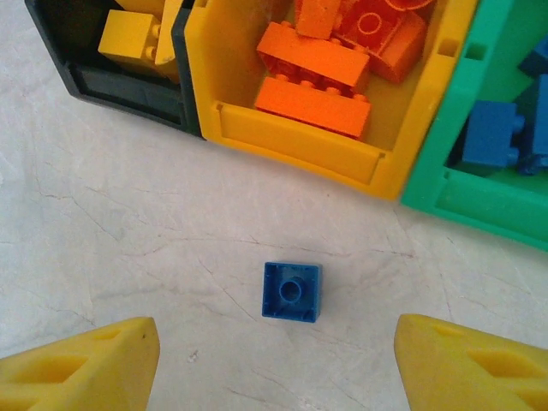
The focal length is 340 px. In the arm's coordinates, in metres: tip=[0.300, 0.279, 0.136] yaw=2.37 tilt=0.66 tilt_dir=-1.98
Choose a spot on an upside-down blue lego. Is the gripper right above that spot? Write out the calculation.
Upside-down blue lego: pixel (291, 292)
Going straight down, the gripper lands at: (325, 293)
Error right in the picture ≈ -0.019 m
Error up in the picture ≈ 0.001 m
Picture right, in the arm's axes = (cos(yaw), sin(yaw)) = (cos(2.37), sin(2.37)) = (-0.717, 0.697)
Picture up, in the arm's axes = (-sin(yaw), cos(yaw)) = (-0.697, -0.717)
Move = error right × picture right + error up × picture up = -0.019 × (-0.717, 0.697) + 0.001 × (-0.697, -0.717) = (0.013, -0.014) m
Target = tip + move = (0.300, 0.279) + (0.013, -0.014) = (0.313, 0.265) m
Distance to move = √(0.013² + (-0.014)²) = 0.019 m
Lined up (within 0.02 m)? 0.019 < 0.02, so yes
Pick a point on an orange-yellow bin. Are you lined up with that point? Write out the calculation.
Orange-yellow bin: pixel (300, 145)
Going straight down, the gripper lands at: (325, 293)
Error right in the picture ≈ -0.007 m
Error up in the picture ≈ 0.080 m
Picture right, in the arm's axes = (cos(yaw), sin(yaw)) = (cos(2.37), sin(2.37)) = (-0.717, 0.697)
Picture up, in the arm's axes = (-sin(yaw), cos(yaw)) = (-0.697, -0.717)
Move = error right × picture right + error up × picture up = -0.007 × (-0.717, 0.697) + 0.080 × (-0.697, -0.717) = (-0.051, -0.062) m
Target = tip + move = (0.300, 0.279) + (-0.051, -0.062) = (0.249, 0.217) m
Distance to move = √((-0.051)² + (-0.062)²) = 0.080 m
Lined up (within 0.02 m)? 0.080 ≥ 0.02, so no
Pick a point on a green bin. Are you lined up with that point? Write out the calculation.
Green bin: pixel (479, 201)
Going straight down, the gripper lands at: (325, 293)
Error right in the picture ≈ 0.076 m
Error up in the picture ≈ 0.045 m
Picture right, in the arm's axes = (cos(yaw), sin(yaw)) = (cos(2.37), sin(2.37)) = (-0.717, 0.697)
Picture up, in the arm's axes = (-sin(yaw), cos(yaw)) = (-0.697, -0.717)
Move = error right × picture right + error up × picture up = 0.076 × (-0.717, 0.697) + 0.045 × (-0.697, -0.717) = (-0.086, 0.021) m
Target = tip + move = (0.300, 0.279) + (-0.086, 0.021) = (0.214, 0.300) m
Distance to move = √((-0.086)² + 0.021²) = 0.089 m
Lined up (within 0.02 m)? 0.089 ≥ 0.02, so no
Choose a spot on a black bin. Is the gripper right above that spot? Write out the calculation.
Black bin: pixel (129, 86)
Going straight down, the gripper lands at: (325, 293)
Error right in the picture ≈ -0.116 m
Error up in the picture ≈ 0.130 m
Picture right, in the arm's axes = (cos(yaw), sin(yaw)) = (cos(2.37), sin(2.37)) = (-0.717, 0.697)
Picture up, in the arm's axes = (-sin(yaw), cos(yaw)) = (-0.697, -0.717)
Move = error right × picture right + error up × picture up = -0.116 × (-0.717, 0.697) + 0.130 × (-0.697, -0.717) = (-0.007, -0.174) m
Target = tip + move = (0.300, 0.279) + (-0.007, -0.174) = (0.293, 0.105) m
Distance to move = √((-0.007)² + (-0.174)²) = 0.174 m
Lined up (within 0.02 m)? 0.174 ≥ 0.02, so no
